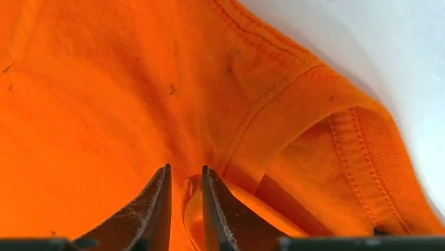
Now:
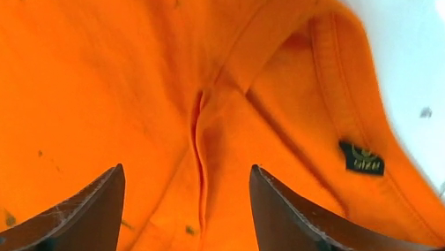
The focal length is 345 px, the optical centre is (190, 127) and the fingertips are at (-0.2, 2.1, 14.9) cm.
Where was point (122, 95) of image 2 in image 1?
[127, 179]
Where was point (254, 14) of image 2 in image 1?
[259, 109]
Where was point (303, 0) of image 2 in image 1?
[315, 96]
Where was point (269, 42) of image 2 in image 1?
[279, 136]
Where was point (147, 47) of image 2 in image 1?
[146, 134]
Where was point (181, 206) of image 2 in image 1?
out of view
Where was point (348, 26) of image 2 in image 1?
[371, 114]
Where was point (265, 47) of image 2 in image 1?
[276, 140]
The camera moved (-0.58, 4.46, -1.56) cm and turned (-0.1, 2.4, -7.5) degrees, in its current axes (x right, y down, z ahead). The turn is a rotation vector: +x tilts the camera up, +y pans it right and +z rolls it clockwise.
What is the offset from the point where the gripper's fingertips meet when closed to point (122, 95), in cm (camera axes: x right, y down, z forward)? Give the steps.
Match in image 1: (127, 179)
Lens distortion: small
With the camera's turn undone = (127, 179) rotated by (0.1, -2.4, 7.5) degrees = (106, 169)
Disparity in y = 169 - 95 = 74 px
Pixels from centre = 169 - 127 = 42 px
Depth = (focal length * move down - pixels from centre * move ahead) / disparity = (345 * 4.46 - 42 * (-1.56)) / 74 = (1538.7 - (-65.52)) / 74 = 1604.22 / 74 = 21.7 cm
Right of the camera = (x - centre x) * depth / focal length = (122 - 190) * 21.7 / 345 = -4.3 cm
Down from the camera = (y - centre y) * depth / focal length = (95 - 127) * 21.7 / 345 = -2.0 cm
From the fingertips = (right, down, depth) - fingertips = (-4.3, -2.0, 21.7) - (-0.2, 2.1, 14.9) = (-4.1, -4.1, 6.8) cm
Is that point where the fingertips would close? no
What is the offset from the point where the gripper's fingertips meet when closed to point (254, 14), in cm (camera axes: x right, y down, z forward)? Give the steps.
Match in image 1: (259, 109)
Lens distortion: small
With the camera's turn undone = (259, 109) rotated by (0.1, -2.4, 7.5) degrees = (246, 117)
Disparity in y = 117 - 14 = 103 px
Pixels from centre = 117 - 127 = -10 px
Depth = (focal length * move down - pixels from centre * move ahead) / disparity = (345 * 4.46 - (-10) * (-1.56)) / 103 = (1538.7 - 15.6) / 103 = 1523.1 / 103 = 14.8 cm
Right of the camera = (x - centre x) * depth / focal length = (254 - 190) * 14.8 / 345 = 2.7 cm
Down from the camera = (y - centre y) * depth / focal length = (14 - 127) * 14.8 / 345 = -4.8 cm
From the fingertips = (right, down, depth) - fingertips = (2.7, -4.8, 14.8) - (-0.2, 2.1, 14.9) = (2.9, -6.9, -0.1) cm
Is that point where the fingertips would close? no
